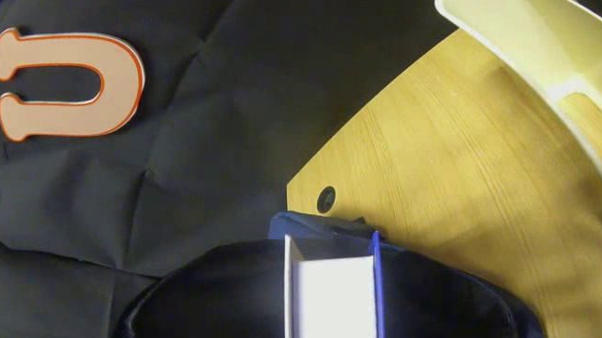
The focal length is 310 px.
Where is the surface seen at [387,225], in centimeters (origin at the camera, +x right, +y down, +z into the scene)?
(12.2, 8.8, 40.2)

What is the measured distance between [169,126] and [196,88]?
0.336 ft

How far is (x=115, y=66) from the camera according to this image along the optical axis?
0.36 metres

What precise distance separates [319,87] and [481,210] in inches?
13.42

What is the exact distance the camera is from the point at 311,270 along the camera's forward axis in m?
0.12

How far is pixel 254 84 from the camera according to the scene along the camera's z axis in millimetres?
471

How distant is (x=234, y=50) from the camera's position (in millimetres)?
408

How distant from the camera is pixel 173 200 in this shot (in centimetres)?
66.3

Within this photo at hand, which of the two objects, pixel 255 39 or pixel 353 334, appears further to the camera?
pixel 255 39

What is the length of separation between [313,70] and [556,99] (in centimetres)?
35.0

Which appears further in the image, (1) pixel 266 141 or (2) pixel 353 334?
(1) pixel 266 141

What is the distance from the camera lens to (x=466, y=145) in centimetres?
33.3

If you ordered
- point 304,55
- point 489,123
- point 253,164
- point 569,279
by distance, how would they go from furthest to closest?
point 253,164 > point 304,55 > point 489,123 > point 569,279

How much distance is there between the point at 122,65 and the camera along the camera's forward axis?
0.36 metres

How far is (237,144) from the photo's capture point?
58.3cm

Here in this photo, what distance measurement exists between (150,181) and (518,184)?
0.66 m

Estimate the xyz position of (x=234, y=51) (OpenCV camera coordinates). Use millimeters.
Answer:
(-98, -202, 408)

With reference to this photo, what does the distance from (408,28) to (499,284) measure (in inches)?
16.72

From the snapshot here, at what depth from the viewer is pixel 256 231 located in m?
0.75

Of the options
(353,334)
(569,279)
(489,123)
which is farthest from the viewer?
(489,123)

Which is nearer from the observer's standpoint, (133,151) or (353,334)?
(353,334)

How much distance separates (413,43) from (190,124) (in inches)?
16.07

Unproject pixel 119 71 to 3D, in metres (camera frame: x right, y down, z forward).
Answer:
(-0.269, -0.187, 0.373)
